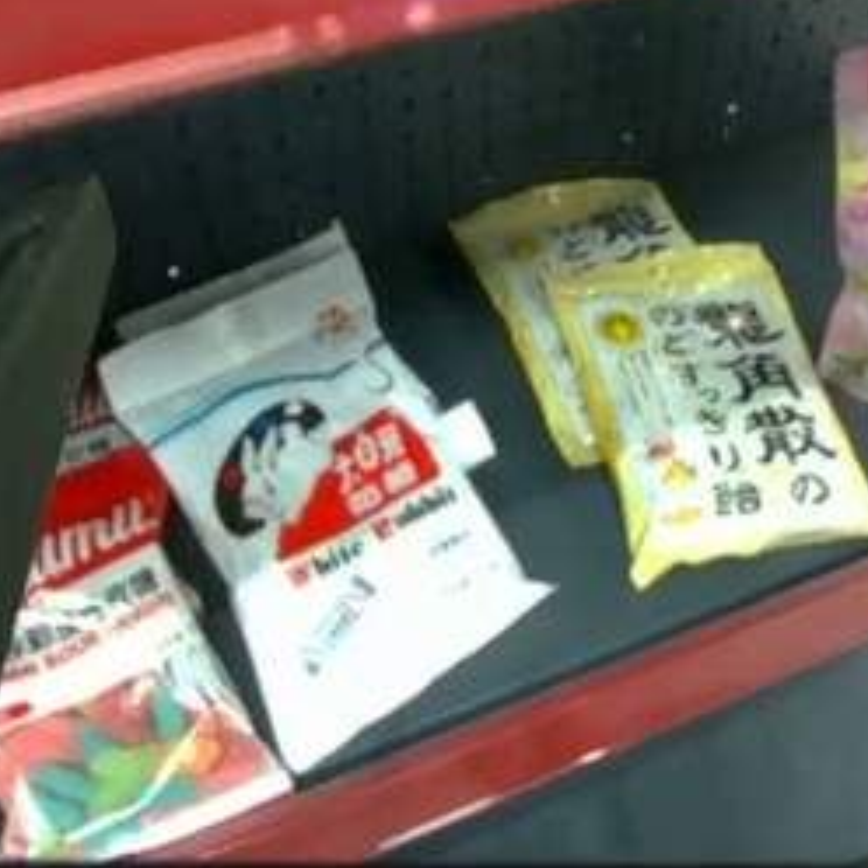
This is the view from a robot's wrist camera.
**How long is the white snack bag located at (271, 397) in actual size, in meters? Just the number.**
0.211

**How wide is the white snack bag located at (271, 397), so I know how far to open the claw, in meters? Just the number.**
0.119

